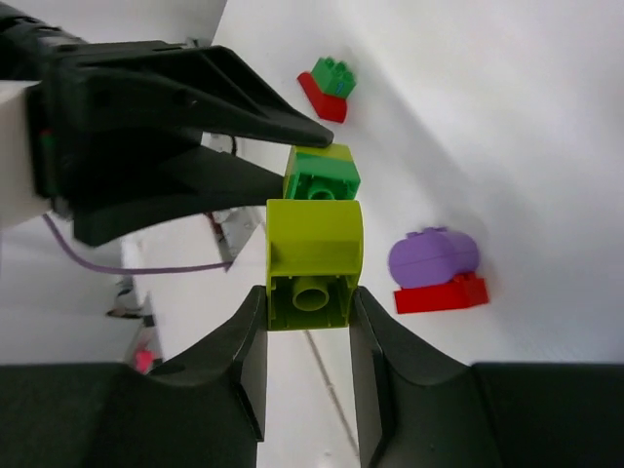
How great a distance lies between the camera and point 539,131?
0.25 metres

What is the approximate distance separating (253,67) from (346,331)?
1.241ft

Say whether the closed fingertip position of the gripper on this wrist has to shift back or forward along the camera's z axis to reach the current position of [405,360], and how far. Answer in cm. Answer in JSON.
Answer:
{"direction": "back", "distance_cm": 7.1}

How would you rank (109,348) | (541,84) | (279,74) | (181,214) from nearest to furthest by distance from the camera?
(181,214), (541,84), (279,74), (109,348)

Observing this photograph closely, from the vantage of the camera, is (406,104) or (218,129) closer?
(218,129)

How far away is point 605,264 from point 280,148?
36.1 cm

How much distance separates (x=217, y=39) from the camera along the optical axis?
62.0 centimetres

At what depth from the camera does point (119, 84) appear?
0.14m

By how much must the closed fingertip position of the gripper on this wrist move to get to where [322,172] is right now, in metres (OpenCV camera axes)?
(0.004, -0.053, 0.034)

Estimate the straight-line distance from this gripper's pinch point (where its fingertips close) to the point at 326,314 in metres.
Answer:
0.01

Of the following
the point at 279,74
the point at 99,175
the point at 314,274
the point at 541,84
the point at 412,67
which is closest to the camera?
the point at 314,274

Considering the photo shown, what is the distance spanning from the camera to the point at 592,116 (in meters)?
0.23

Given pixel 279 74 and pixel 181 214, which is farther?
pixel 279 74

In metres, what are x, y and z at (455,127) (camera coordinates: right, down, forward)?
(0.106, -0.086, 0.295)

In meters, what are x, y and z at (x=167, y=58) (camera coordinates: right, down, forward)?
(-0.068, -0.081, 0.171)

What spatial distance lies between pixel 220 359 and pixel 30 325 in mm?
1636

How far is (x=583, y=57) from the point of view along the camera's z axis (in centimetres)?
22.9

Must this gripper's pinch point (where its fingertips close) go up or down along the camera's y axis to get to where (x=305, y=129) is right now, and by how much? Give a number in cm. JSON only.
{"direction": "up", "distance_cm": 7.8}

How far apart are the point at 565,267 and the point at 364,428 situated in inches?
7.53

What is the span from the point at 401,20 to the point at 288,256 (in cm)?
29.7

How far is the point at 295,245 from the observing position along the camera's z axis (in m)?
0.13

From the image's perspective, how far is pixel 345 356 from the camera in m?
0.40

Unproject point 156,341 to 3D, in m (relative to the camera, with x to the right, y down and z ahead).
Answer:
(-0.380, 0.241, 0.891)

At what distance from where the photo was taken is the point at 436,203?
0.31m

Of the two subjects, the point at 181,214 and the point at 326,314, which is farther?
the point at 181,214

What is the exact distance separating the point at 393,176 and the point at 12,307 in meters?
1.42

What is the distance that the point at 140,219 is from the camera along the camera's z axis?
0.606 feet
